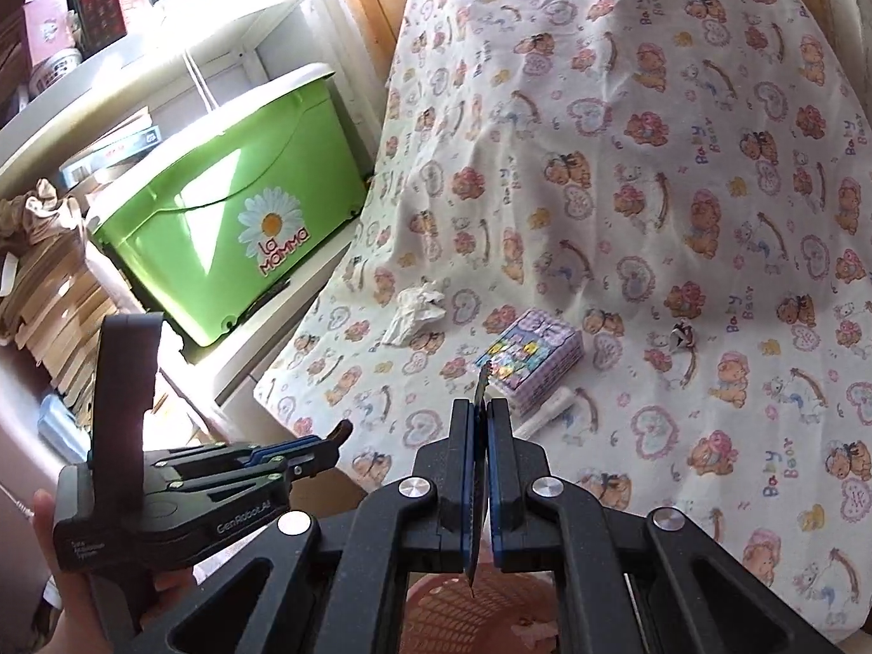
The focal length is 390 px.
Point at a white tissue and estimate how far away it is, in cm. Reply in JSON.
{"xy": [417, 303], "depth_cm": 37.3}
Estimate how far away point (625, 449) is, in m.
0.22
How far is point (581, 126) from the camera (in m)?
0.26
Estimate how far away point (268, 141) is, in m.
0.47
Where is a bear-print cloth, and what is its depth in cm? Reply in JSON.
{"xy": [625, 137], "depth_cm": 24.5}
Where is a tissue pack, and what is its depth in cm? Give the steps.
Pixel: (537, 350)
Opposite edges: (505, 329), (558, 381)
Apparent span = √((558 − 505)² + (381 − 329)²) = 74 px
Physical span ≈ 5.5 cm
Depth = focal length × physical span ÷ apparent span = 390 × 5.5 ÷ 74 = 29.0 cm
